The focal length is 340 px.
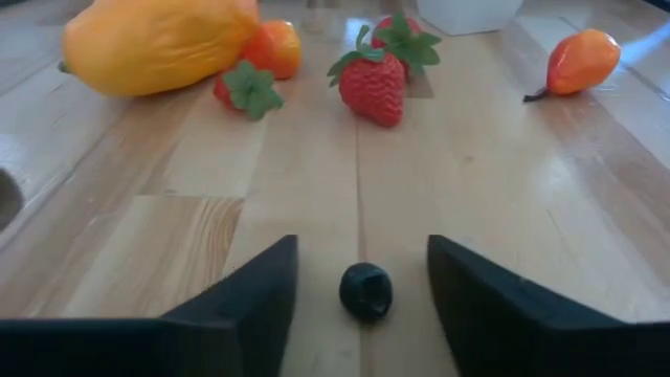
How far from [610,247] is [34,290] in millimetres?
192

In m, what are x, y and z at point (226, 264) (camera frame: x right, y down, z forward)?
(-0.037, 0.024, 0.112)

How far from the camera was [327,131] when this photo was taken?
16.3cm

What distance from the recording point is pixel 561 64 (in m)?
0.178

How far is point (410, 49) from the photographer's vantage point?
181 millimetres

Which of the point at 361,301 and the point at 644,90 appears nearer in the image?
the point at 361,301

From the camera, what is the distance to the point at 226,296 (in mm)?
65

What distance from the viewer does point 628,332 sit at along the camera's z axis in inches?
1.65

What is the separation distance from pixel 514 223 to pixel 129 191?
150 mm

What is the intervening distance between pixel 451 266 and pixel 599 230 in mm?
75

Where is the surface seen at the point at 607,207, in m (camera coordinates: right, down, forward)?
(0.105, 0.006, 0.130)

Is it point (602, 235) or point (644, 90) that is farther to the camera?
point (644, 90)

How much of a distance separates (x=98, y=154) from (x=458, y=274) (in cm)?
15.8

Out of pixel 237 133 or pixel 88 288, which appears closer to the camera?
pixel 88 288

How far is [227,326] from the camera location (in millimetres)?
54

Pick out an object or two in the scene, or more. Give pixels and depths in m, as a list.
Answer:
- small round dark berry (364, 291): 0.096 m
- long orange fruit (158, 44): 0.162 m

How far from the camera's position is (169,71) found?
0.171 m

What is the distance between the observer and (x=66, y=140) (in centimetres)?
15.8
